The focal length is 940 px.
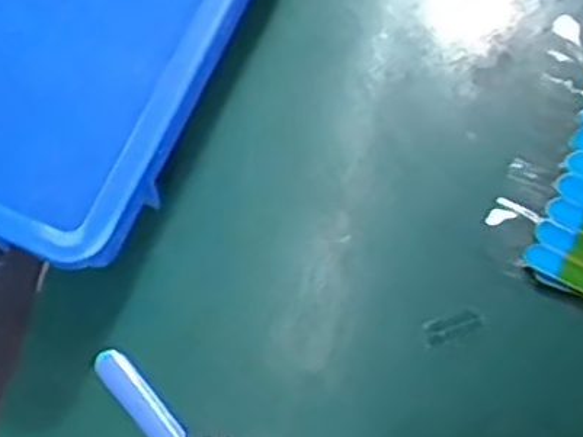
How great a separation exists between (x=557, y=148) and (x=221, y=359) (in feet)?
0.716

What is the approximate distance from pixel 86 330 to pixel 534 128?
0.266 meters

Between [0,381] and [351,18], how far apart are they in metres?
0.276

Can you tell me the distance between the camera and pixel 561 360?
0.481 metres

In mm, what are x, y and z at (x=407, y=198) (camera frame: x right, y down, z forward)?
(63, -11, 509)

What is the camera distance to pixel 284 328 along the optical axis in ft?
1.578

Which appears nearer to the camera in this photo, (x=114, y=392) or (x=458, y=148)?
(x=114, y=392)

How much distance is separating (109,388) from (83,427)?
0.075 feet

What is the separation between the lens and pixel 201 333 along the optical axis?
0.480 m

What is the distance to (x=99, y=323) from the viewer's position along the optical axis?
483 millimetres

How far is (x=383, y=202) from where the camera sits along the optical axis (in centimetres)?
50.8

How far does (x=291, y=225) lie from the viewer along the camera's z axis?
0.498m

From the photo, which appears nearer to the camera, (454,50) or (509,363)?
(509,363)

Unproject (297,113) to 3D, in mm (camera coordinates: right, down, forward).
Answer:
(3, -57, 511)

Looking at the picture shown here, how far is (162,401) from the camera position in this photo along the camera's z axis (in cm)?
47.1

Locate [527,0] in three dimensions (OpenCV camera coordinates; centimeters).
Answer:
(13.9, -12.9, 55.7)

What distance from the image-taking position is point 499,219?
1.666 ft

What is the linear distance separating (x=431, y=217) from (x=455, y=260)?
0.028 meters

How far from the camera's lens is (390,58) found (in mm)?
532

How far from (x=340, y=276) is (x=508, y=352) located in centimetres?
9.4
